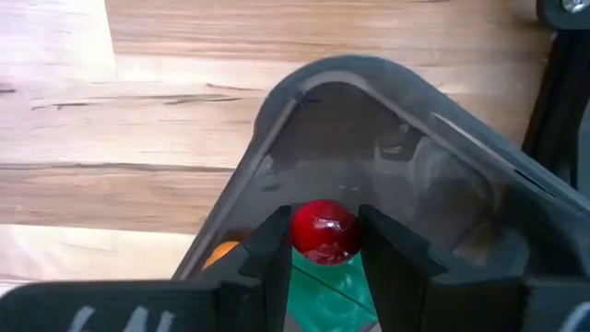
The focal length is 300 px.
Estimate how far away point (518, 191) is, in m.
0.150
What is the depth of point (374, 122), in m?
0.148
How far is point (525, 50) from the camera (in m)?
0.135
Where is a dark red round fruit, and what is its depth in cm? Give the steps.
Position in the image: (324, 225)
Edge pixels: (325, 200), (325, 264)
Size in the image = 264 - 200 = 64 px
Real size: about 2.0 cm
Distance from the camera = focal length * real size / size in the image = 300 * 2.0 / 64 = 9.4 cm
